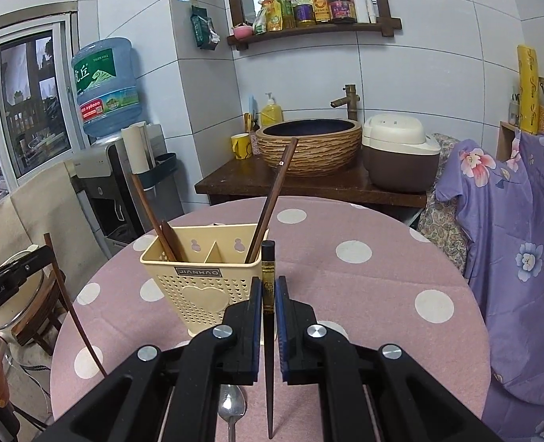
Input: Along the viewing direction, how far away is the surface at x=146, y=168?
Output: 745 mm.
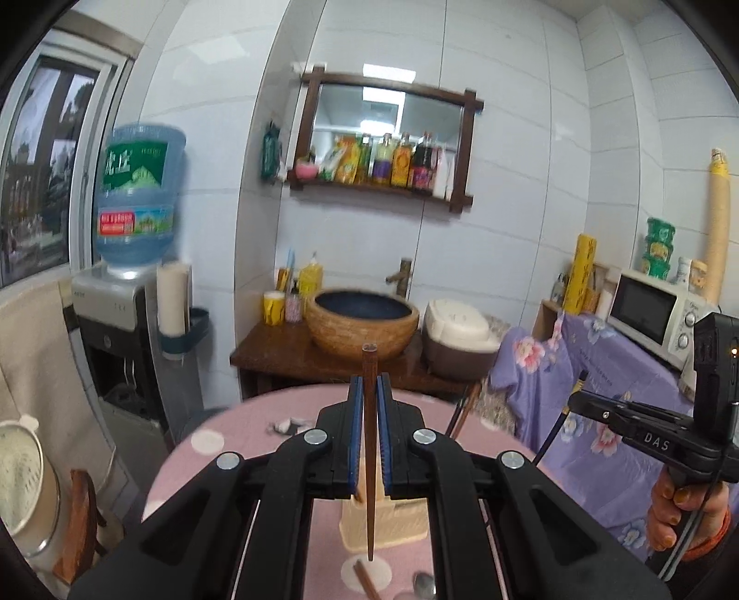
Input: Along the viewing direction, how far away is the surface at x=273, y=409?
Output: 599 mm.
